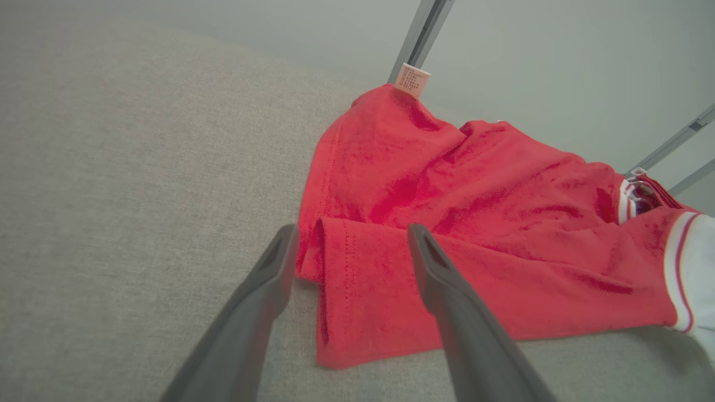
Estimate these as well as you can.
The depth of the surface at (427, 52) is 670 mm.
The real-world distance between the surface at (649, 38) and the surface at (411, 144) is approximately 898 mm.
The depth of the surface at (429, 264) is 82 mm.
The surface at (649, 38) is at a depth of 654 mm.
